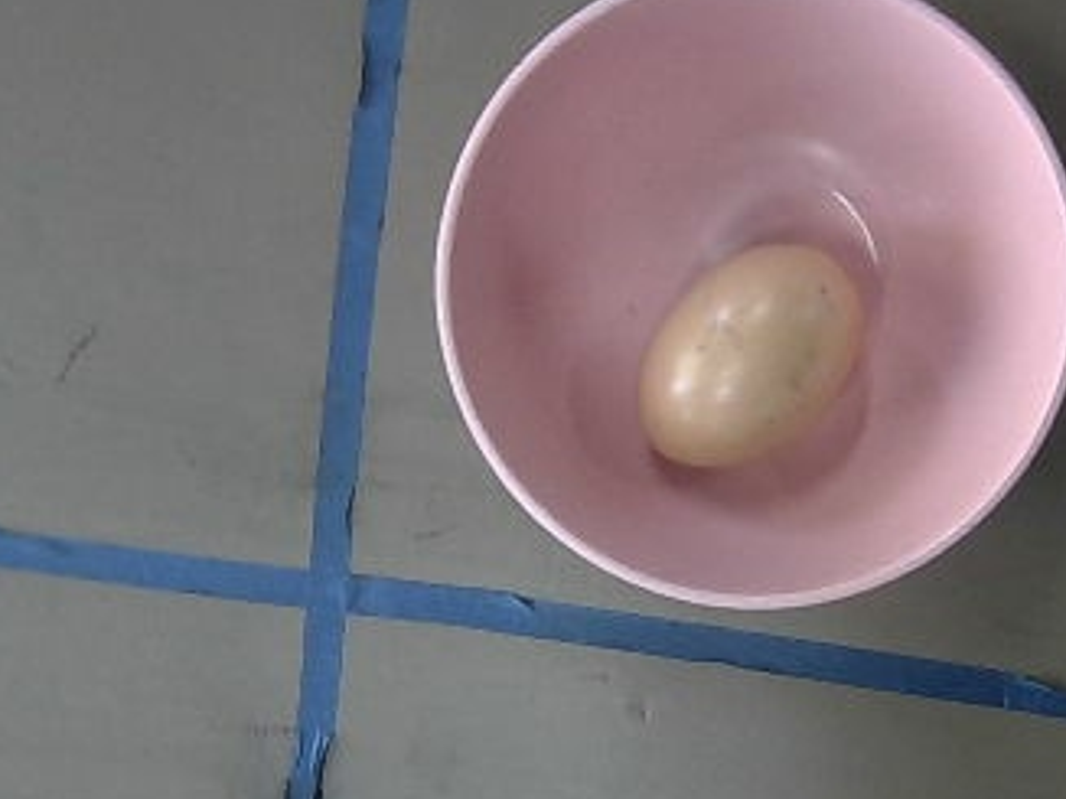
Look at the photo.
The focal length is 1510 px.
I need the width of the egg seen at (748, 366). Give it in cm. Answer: Just about 4.2 centimeters.
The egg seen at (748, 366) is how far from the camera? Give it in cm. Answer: Close to 34.0 centimeters.
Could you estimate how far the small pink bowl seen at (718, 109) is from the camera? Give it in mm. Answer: The small pink bowl seen at (718, 109) sits about 345 millimeters away.
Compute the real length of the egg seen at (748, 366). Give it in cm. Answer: Looks like 5.9 centimeters.
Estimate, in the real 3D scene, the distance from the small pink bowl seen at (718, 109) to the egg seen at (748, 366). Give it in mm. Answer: I get 60 millimeters.
